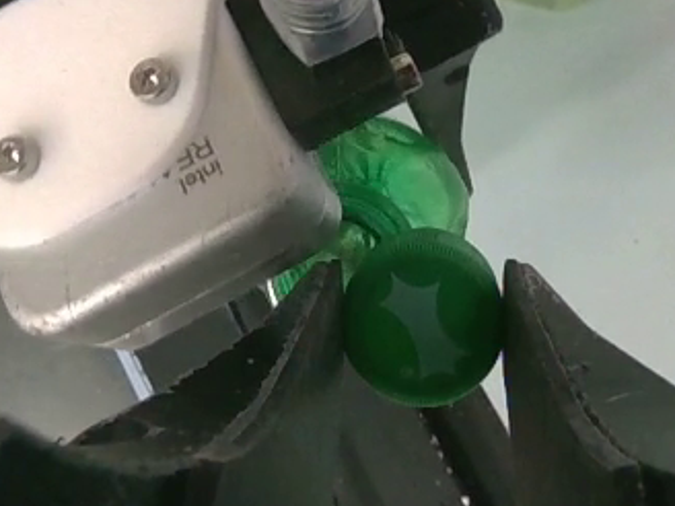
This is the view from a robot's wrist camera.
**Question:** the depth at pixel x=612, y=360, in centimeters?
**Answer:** 9.4 centimeters

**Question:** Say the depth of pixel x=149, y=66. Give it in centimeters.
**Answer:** 10.0 centimeters

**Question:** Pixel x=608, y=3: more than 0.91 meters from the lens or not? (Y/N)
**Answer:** N

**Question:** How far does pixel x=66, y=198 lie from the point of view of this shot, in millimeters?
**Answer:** 101 millimeters

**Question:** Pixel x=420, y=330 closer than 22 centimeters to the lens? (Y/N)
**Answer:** Y

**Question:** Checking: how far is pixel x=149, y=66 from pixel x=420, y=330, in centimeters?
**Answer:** 6.3 centimeters

